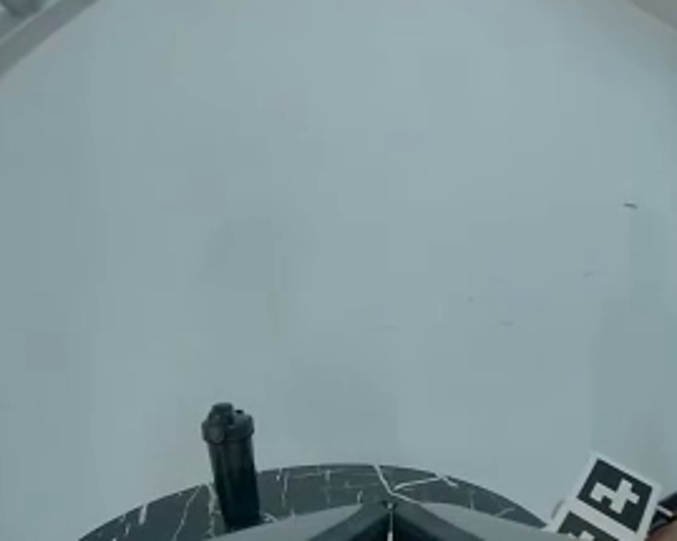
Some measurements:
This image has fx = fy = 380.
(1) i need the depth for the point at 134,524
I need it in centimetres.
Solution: 57.0cm.
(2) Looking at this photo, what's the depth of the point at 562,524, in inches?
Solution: 7.7in.
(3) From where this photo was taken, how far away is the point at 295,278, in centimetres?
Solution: 96.7cm.
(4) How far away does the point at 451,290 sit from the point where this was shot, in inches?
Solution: 41.4in.
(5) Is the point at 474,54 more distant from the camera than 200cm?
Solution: No.
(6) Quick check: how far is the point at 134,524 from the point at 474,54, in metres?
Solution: 1.553m.
